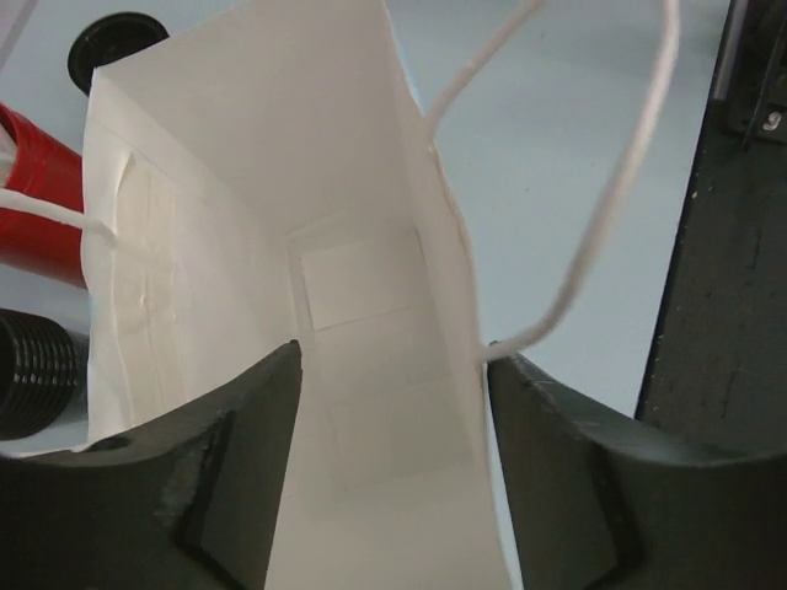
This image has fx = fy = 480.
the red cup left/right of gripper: left
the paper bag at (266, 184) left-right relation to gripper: left
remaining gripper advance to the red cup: 17 centimeters
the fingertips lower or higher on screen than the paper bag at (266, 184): lower
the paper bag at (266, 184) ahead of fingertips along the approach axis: 17 centimeters
